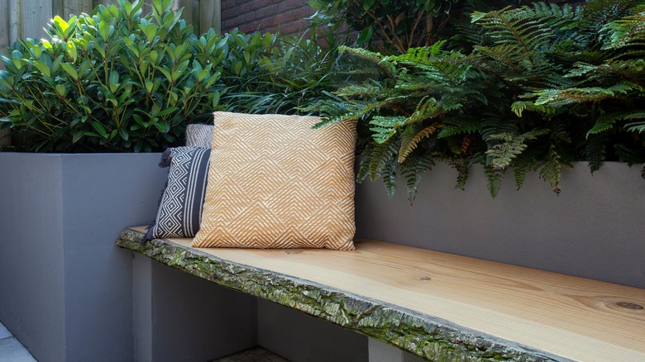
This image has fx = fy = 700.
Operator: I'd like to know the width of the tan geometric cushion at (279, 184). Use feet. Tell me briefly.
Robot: Looks like 1.5 feet.
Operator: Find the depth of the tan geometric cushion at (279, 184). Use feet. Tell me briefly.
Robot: 6.8 feet, roughly.
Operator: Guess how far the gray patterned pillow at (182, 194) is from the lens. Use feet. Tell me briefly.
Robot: Close to 7.3 feet.
